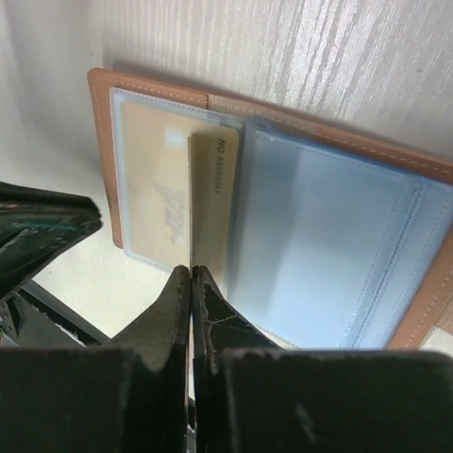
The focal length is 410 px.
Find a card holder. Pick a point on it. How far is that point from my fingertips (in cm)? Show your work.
Where the fingertips would meet: pixel (190, 274), depth ≈ 15.0 cm
Card holder: pixel (343, 221), depth ≈ 14.3 cm
Forward = object depth - fingertip depth = 14.3 - 15.0 = -0.7 cm
Right of the fingertips ≈ 5.4 cm
Down from the fingertips ≈ -1.9 cm
Distance = sqrt(forward^2 + right^2 + down^2) = sqrt((-0.7)^2 + 5.4^2 + (-1.9)^2) = 5.8 cm
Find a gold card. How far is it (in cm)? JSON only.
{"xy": [154, 172], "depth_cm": 18.8}
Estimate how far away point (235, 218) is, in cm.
17.5
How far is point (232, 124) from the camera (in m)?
0.153
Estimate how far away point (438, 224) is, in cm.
12.4
